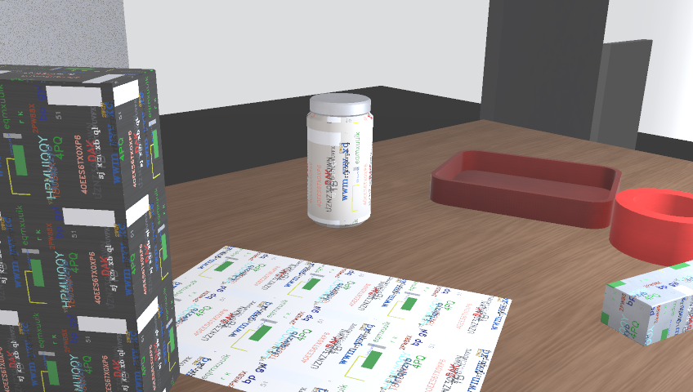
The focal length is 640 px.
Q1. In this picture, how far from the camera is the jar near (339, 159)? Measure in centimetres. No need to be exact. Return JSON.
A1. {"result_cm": 70}

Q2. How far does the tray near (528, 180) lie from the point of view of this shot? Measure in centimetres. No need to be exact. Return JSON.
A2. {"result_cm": 91}

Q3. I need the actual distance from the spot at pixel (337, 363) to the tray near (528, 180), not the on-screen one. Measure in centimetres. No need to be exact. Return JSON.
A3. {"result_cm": 53}

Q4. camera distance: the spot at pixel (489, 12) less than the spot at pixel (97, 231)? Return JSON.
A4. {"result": false}

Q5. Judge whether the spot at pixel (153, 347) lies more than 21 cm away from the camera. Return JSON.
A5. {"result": true}

